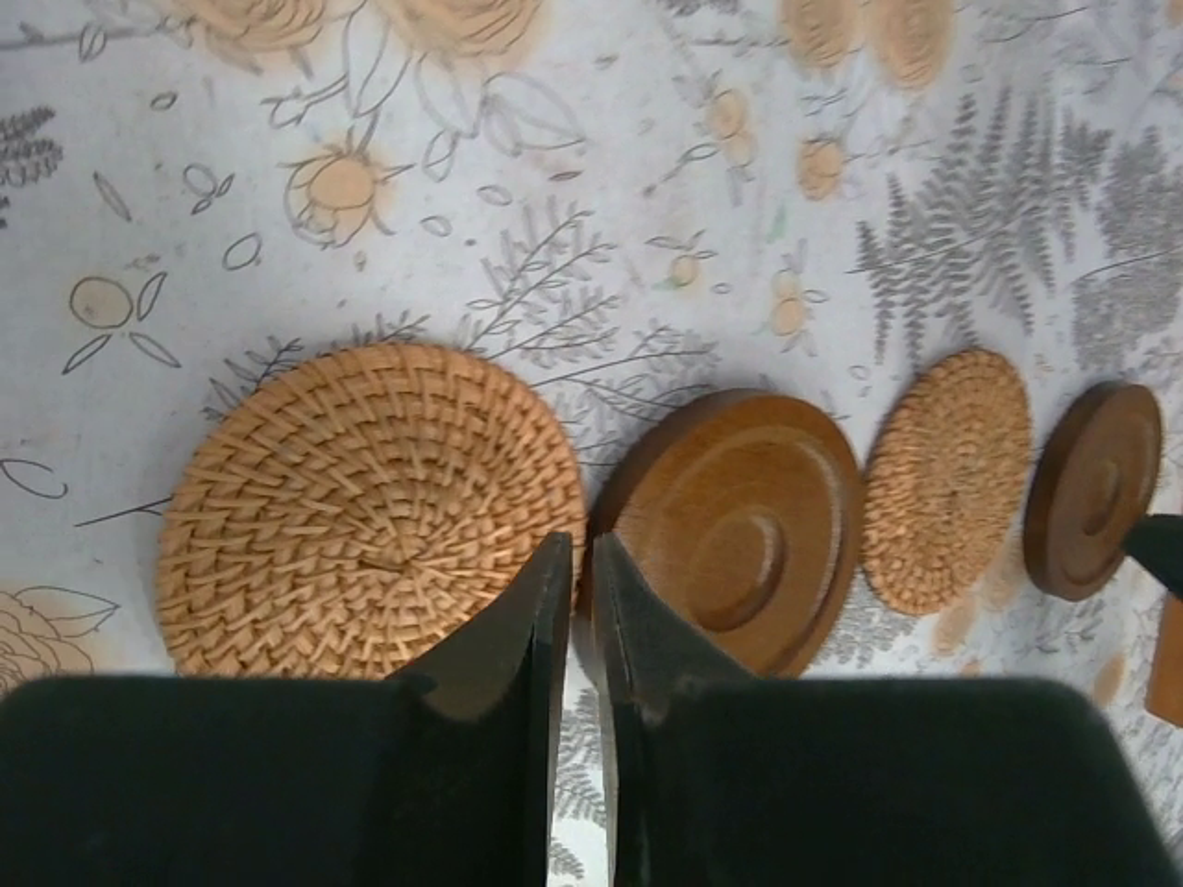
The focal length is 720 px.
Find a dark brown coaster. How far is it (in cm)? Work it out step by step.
Location: (1098, 466)
Edge pixels: (1056, 596), (1127, 385)
Apparent span = sqrt((1127 - 1056)**2 + (596 - 385)**2) = 223 px
Real span ~ 10.4 cm
Distance = focal length * real span / apparent span = 720 * 10.4 / 223 = 33.6 cm
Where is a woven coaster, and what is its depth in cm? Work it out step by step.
Location: (372, 498)
Edge pixels: (165, 639), (529, 392)
Apparent span = sqrt((529 - 165)**2 + (639 - 392)**2) = 440 px
Real span ~ 9.1 cm
Distance = focal length * real span / apparent span = 720 * 9.1 / 440 = 14.9 cm
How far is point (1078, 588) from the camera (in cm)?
35.1
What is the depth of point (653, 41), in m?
0.17
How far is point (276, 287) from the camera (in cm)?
14.1
